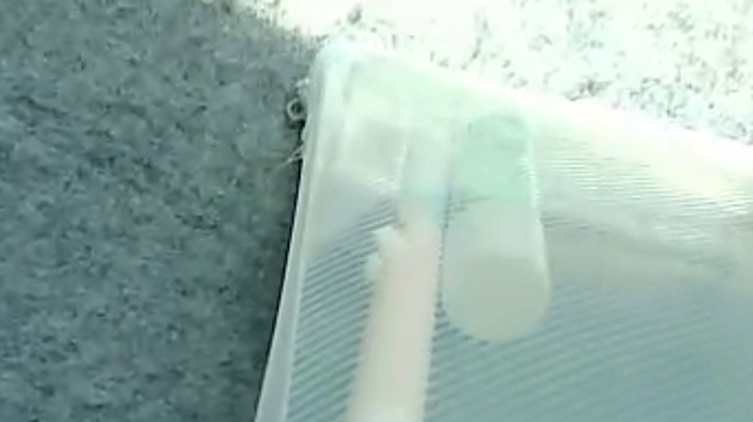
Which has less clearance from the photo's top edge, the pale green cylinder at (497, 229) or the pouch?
the pale green cylinder
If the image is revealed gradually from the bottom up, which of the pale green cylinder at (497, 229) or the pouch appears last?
the pale green cylinder
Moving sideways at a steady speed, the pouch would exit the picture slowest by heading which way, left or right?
left
